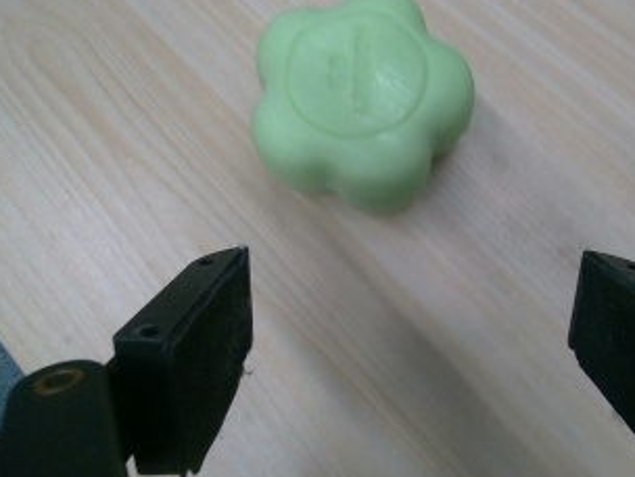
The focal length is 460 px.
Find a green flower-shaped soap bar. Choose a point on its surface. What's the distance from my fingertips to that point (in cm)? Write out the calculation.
Where the fingertips would meet: pixel (402, 266), depth ≈ 11.2 cm
Green flower-shaped soap bar: pixel (366, 103), depth ≈ 12.1 cm
Ahead = object depth - fingertip depth = 12.1 - 11.2 = 0.9 cm
Right of the fingertips ≈ -0.9 cm
Down from the fingertips ≈ -4.3 cm
Distance = sqrt(ahead^2 + right^2 + down^2) = sqrt(0.9^2 + (-0.9)^2 + (-4.3)^2) = 4.5 cm
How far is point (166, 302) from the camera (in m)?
0.072
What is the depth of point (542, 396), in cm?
14.3
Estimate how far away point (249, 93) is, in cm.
16.2
